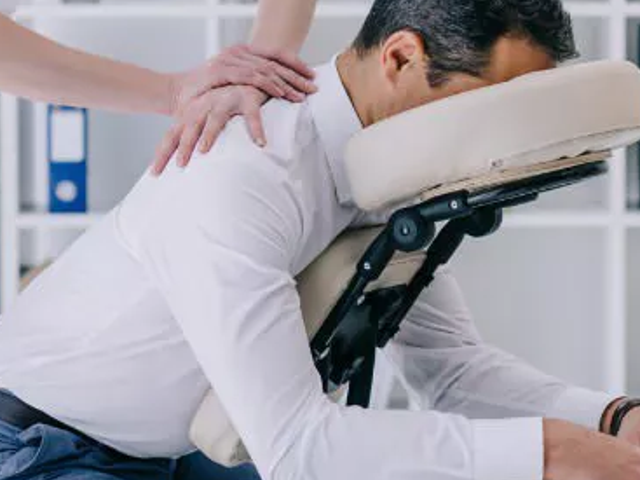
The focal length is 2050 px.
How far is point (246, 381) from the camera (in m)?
2.111
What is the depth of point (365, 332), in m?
2.253
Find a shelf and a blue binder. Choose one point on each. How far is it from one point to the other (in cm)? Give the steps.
Shelf: pixel (534, 217), depth ≈ 343.7 cm
Blue binder: pixel (67, 159), depth ≈ 347.9 cm
Gap in the image plane ≈ 79.7 cm
Depth gap = 347.9 - 343.7 = 4.2 cm
Distance = √(gap in the image plane² + depth gap²) = √(79.7² + 4.2²) = 79.8 cm
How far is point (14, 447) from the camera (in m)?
2.246
